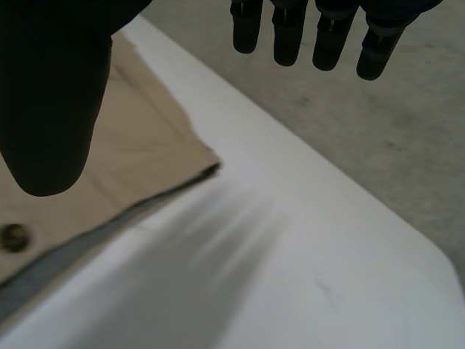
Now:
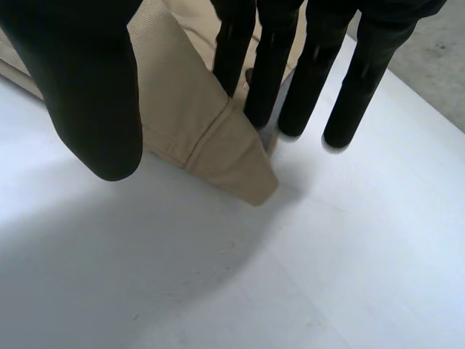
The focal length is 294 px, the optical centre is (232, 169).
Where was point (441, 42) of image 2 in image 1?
[304, 96]
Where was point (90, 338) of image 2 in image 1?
out of view
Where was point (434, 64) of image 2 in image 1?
[302, 112]
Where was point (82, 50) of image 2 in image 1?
on the gripper
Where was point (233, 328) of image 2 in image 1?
[86, 328]
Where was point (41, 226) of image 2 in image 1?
out of view
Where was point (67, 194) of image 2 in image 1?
out of view
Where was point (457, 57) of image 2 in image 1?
[316, 107]
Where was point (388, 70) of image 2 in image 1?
[271, 117]
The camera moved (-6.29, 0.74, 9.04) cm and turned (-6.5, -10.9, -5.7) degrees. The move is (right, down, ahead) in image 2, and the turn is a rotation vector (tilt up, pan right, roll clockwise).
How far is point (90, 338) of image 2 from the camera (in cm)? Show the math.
Same point in image 1: out of view, so can't triangulate
Depth by eye ≈ 9.2 cm
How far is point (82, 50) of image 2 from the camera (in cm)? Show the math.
Same point in image 1: it moves with the camera, so can't triangulate
Depth by eye ≈ 5.7 cm
